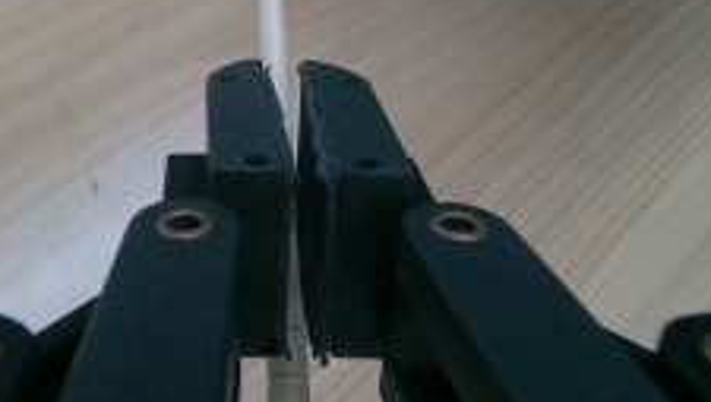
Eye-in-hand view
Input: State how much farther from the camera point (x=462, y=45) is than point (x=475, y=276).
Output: 26.4 cm
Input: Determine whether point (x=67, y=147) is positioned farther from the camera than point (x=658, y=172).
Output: No
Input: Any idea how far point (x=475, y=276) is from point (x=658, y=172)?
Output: 29.6 cm
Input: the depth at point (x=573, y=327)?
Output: 6.6 cm
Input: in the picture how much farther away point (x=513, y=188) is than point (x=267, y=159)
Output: 23.0 cm
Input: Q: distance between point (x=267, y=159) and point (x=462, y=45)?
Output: 26.7 cm
